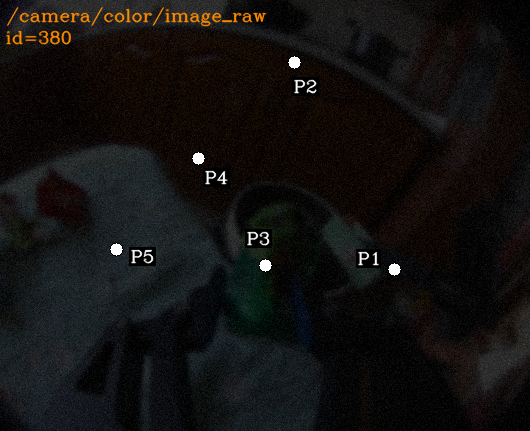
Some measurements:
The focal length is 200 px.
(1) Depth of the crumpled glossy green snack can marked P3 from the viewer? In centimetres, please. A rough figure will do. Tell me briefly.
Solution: Close to 10 cm.
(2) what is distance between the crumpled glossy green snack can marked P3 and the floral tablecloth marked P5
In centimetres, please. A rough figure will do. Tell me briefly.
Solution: My estimate is 18 cm.
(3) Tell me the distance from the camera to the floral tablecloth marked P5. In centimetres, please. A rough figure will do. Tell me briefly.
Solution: Approximately 18 cm.
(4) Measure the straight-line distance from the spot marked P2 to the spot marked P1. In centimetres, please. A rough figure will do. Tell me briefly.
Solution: It comes to 54 cm.
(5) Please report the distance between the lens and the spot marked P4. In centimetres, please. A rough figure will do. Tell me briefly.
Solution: The camera is 71 cm from the spot marked P4.
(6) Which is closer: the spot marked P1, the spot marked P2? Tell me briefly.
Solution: I'd say the spot marked P1.
